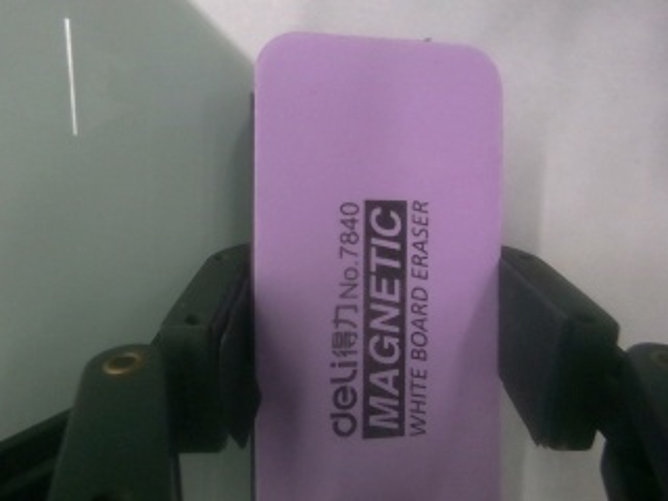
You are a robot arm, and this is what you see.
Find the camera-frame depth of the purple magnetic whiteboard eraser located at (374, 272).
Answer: 77 mm
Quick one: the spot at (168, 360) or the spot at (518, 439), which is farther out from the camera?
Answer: the spot at (518, 439)
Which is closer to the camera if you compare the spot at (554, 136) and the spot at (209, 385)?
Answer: the spot at (209, 385)
